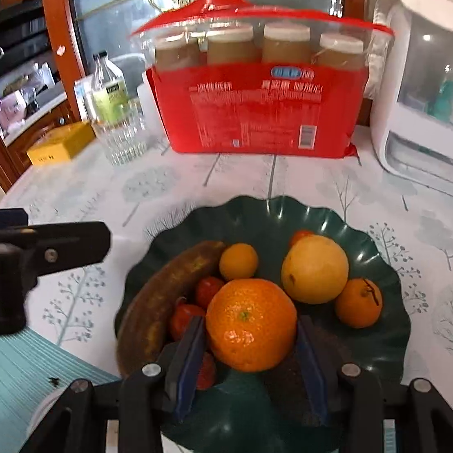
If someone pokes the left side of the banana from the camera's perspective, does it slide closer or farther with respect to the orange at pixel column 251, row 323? Closer
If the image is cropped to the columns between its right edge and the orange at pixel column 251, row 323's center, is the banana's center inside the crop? No
